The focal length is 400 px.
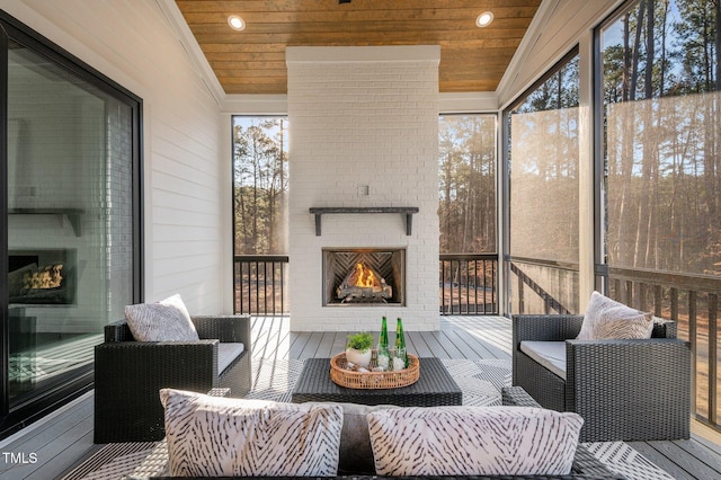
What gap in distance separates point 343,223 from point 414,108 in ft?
5.21

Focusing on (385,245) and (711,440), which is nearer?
(711,440)

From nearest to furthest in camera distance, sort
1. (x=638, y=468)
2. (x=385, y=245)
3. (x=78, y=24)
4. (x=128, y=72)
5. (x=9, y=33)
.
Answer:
(x=638, y=468) → (x=9, y=33) → (x=78, y=24) → (x=128, y=72) → (x=385, y=245)

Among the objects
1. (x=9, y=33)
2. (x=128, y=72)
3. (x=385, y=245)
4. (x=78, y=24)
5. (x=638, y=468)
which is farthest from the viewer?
(x=385, y=245)

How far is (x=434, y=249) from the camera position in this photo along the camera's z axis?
4.76 metres

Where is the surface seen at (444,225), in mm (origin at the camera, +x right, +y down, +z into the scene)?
(1152, -193, 5512)

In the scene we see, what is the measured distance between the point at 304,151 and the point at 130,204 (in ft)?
6.47

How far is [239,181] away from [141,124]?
2.03 meters

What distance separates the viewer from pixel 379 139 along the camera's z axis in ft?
15.5

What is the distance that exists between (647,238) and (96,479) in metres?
3.57

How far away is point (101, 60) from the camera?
3072mm

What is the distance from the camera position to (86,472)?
1918mm

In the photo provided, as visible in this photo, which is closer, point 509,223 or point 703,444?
point 703,444

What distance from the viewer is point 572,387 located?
2.13 metres

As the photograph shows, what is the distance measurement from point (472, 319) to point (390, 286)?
1.24m

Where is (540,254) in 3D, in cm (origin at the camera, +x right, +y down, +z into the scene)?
(202, 16, 452)

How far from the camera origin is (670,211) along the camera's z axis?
262 cm

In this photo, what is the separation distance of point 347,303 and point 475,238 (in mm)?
2038

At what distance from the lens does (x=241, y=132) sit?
18.4ft

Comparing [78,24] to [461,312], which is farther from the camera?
[461,312]

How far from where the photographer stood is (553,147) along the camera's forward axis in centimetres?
420

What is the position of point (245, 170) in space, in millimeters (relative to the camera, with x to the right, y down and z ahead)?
(-1612, -967, 5605)

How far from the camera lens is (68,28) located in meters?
2.73
